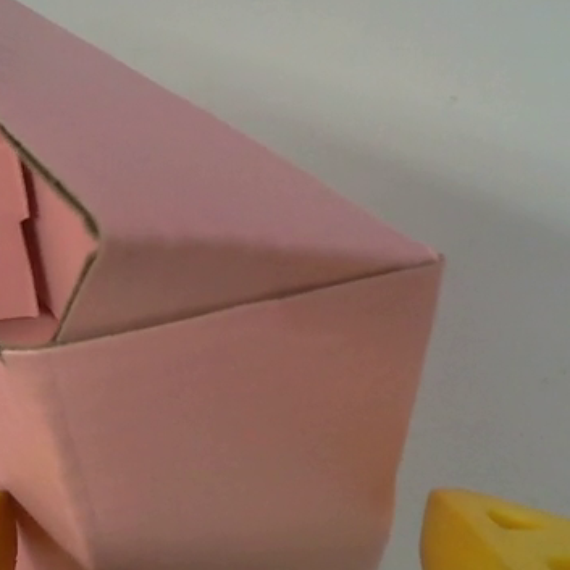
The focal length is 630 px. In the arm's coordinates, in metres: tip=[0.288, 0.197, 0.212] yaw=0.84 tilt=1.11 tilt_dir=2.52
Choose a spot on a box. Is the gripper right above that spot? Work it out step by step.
Box: at (215, 422)
Spot straight below the gripper: (223, 515)
Error right in the image ≈ 0.004 m
Error up in the image ≈ 0.004 m
Image right, in the arm's axes = (cos(yaw), sin(yaw)) = (cos(0.84), sin(0.84)) = (0.667, 0.745)
Image up, in the arm's axes = (-sin(yaw), cos(yaw)) = (-0.745, 0.667)
Move = error right * image right + error up * image up = 0.004 * (0.667, 0.745) + 0.004 * (-0.745, 0.667) = (0.000, 0.006) m
Target = tip + move = (0.288, 0.197) + (0.000, 0.006) = (0.288, 0.203) m
Distance to move = sqrt(0.000^2 + 0.006^2) = 0.006 m
Lined up (within 0.02 m)? 0.006 < 0.02, so yes
